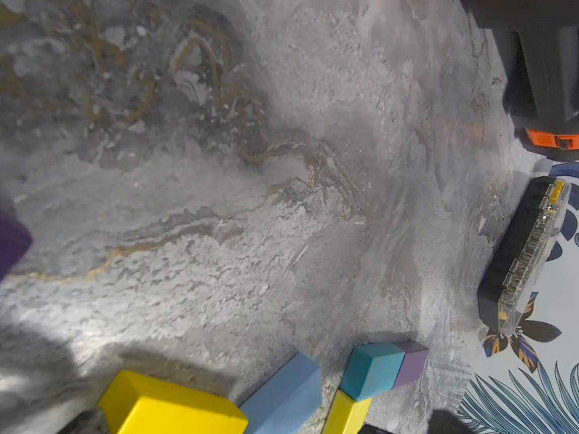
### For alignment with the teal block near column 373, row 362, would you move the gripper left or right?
right

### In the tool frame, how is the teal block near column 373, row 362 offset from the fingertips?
right 2.7 inches / down 3.1 inches / forward 4.0 inches

